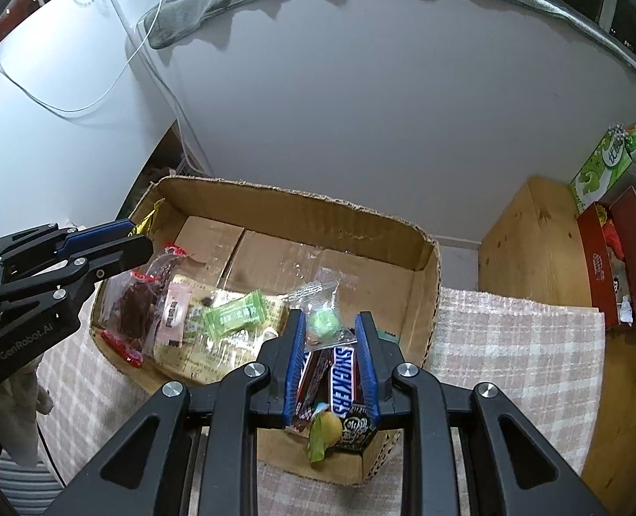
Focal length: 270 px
the point at 194,182 distance to camera ... 21.3 cm.
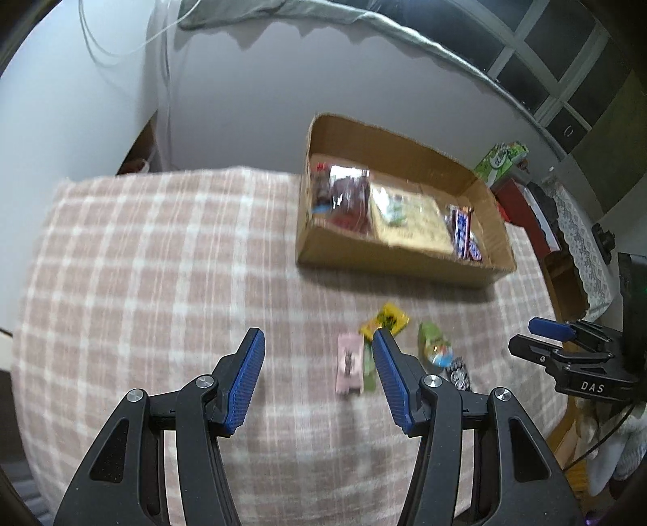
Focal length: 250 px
the point at 163,282 distance to camera ... 18.2 cm.
